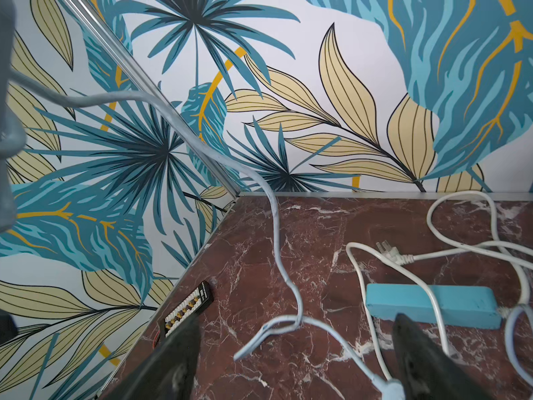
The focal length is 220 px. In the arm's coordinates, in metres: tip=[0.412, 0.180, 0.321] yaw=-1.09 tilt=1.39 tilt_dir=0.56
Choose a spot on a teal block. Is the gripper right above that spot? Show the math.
Teal block: at (467, 303)
Going straight down, the gripper lands: below the picture
Offset right in the picture ≈ 0.121 m
Offset up in the picture ≈ 0.104 m
Picture right, in the arm's axes = (cos(yaw), sin(yaw)) = (cos(-1.09), sin(-1.09)) = (0.462, -0.887)
Picture up, in the arm's axes = (-sin(yaw), cos(yaw)) = (0.887, 0.462)
Move = offset right · picture right + offset up · picture up = 0.121 · (0.462, -0.887) + 0.104 · (0.887, 0.462) = (0.148, -0.059) m
Goal = tip + move = (0.412, 0.180) + (0.148, -0.059) = (0.560, 0.121) m
Length of the move = √(0.148² + (-0.059)²) = 0.159 m
Lined up (within 0.02 m)? 0.159 ≥ 0.02, so no
